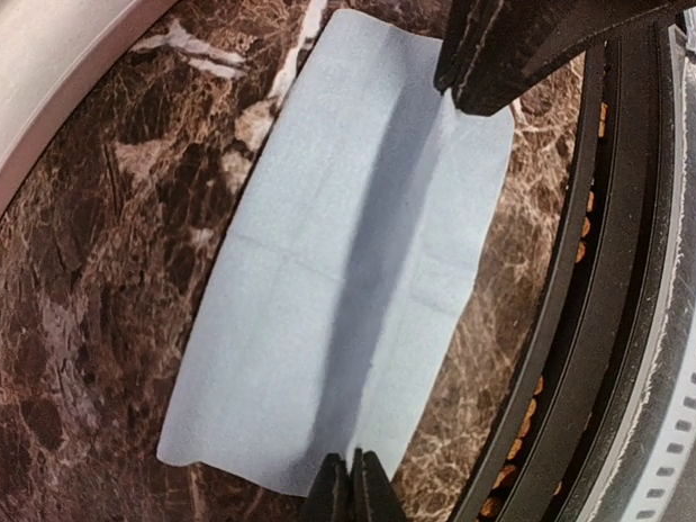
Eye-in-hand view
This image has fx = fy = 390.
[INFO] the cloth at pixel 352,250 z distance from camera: 10.1 cm.
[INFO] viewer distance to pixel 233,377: 9.4 cm.
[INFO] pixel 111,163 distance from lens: 9.2 cm.
